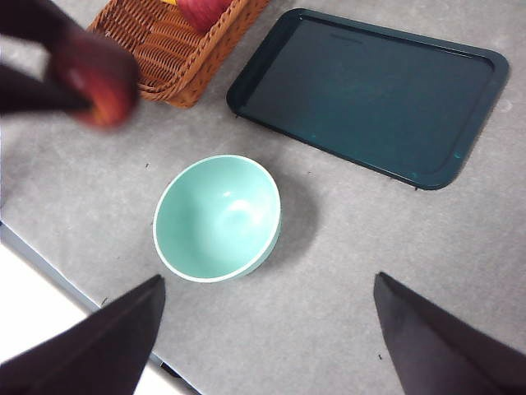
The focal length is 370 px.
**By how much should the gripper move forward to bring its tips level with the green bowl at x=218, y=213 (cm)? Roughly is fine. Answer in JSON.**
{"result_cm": 25}

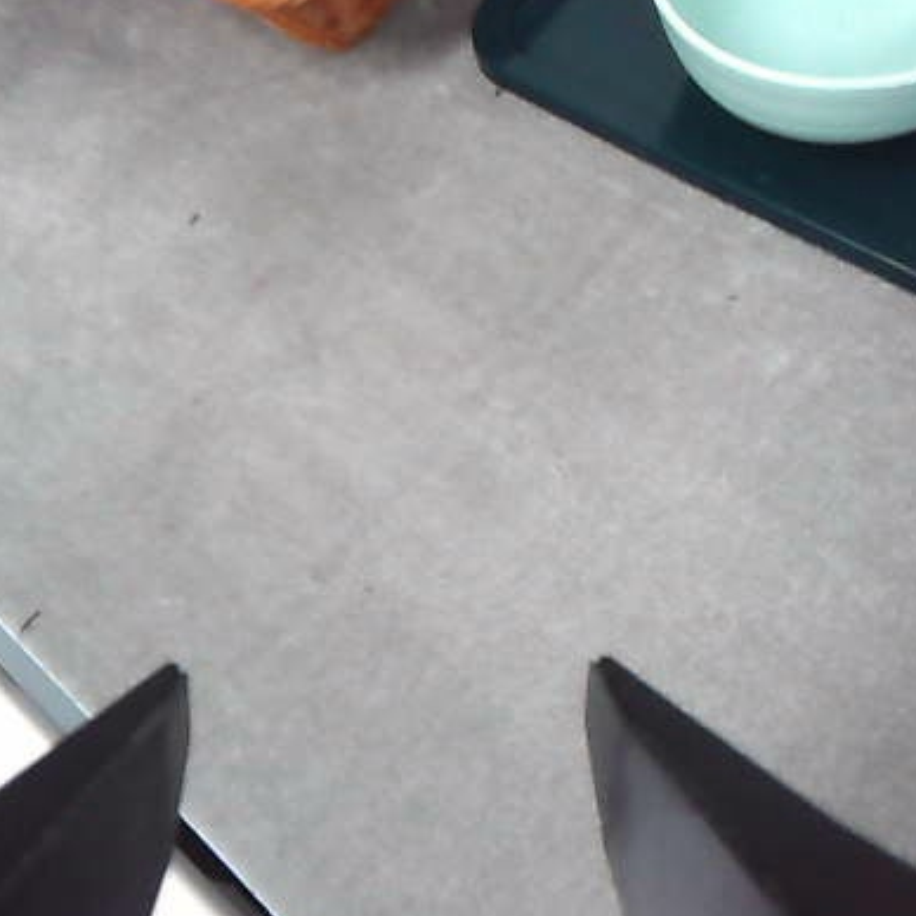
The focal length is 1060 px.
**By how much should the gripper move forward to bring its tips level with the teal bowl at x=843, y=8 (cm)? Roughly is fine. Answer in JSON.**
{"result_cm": 28}

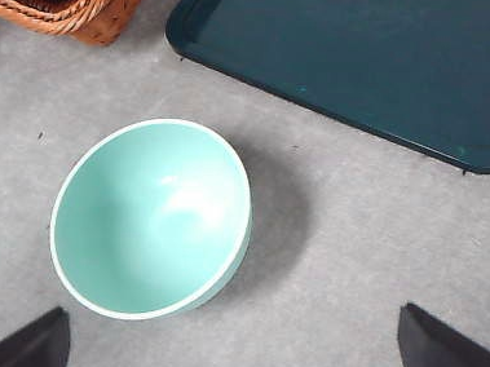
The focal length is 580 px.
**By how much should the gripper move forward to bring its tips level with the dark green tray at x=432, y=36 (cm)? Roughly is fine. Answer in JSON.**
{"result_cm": 29}

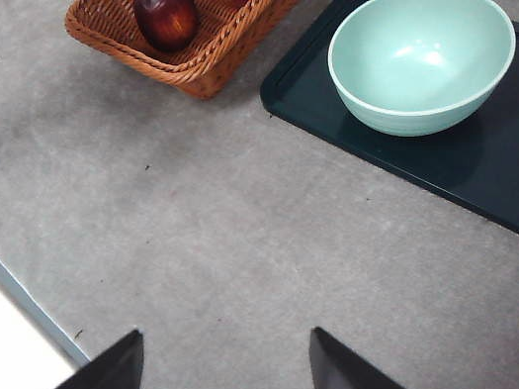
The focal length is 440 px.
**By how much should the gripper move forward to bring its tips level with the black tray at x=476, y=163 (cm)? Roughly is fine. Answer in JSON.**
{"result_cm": 21}

